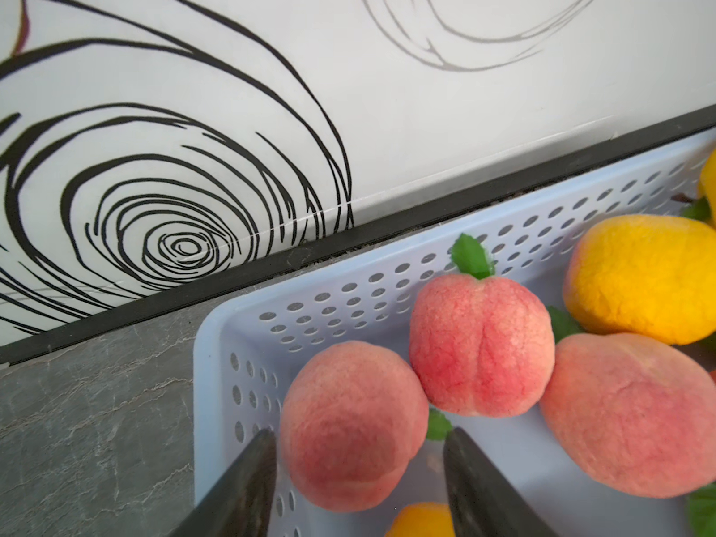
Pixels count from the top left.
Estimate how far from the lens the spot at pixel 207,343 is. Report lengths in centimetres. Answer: around 13.7 centimetres
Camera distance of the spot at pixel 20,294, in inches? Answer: around 9.6 inches
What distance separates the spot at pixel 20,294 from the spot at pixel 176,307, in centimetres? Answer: around 11.5 centimetres
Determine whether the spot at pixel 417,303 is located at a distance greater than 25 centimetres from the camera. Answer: nope
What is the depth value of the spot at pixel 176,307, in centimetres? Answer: around 26.6 centimetres
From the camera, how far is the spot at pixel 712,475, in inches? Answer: around 4.3 inches
